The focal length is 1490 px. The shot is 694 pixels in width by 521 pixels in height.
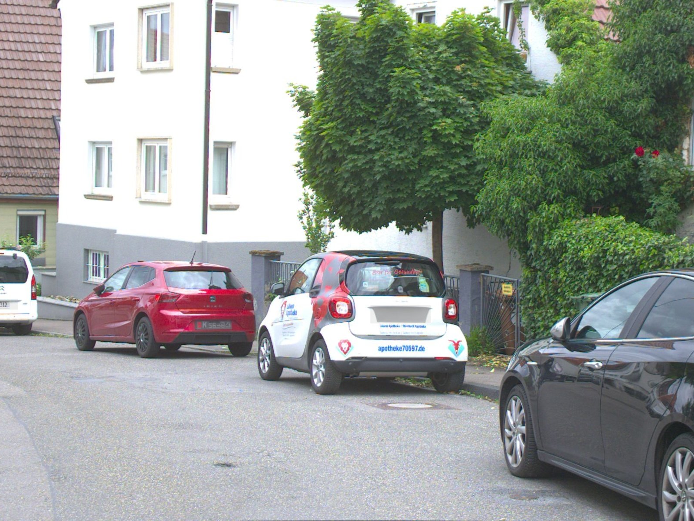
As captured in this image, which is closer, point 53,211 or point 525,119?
point 525,119

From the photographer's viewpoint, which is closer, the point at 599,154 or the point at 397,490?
the point at 397,490

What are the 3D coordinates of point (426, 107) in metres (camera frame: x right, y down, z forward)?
(1.11, -2.13, 20.86)

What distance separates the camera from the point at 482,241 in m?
24.3

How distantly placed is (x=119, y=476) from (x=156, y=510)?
4.41ft

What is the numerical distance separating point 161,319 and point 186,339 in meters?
0.55

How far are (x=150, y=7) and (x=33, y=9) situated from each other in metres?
13.1

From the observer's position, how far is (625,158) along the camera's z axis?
17837mm

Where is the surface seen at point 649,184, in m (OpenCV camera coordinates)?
(3.66, -0.91, 17.99)

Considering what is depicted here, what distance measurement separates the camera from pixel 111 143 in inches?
1460

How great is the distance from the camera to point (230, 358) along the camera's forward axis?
2153 centimetres

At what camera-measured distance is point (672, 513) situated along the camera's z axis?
736cm

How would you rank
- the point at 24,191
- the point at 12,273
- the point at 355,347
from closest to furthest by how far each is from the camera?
the point at 355,347 < the point at 12,273 < the point at 24,191

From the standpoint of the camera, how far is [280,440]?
11.7 m

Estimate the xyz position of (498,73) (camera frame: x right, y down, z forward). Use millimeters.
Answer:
(2171, -2662, 21256)

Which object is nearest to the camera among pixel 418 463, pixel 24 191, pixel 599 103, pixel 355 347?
pixel 418 463

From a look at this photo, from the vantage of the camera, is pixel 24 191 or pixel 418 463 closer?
pixel 418 463

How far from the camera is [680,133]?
1810cm

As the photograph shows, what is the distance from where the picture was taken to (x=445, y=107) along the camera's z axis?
20.8 metres

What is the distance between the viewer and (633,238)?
16.4 m

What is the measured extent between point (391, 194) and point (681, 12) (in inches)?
210

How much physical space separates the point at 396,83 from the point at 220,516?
43.5ft

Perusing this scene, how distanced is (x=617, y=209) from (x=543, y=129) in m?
1.40
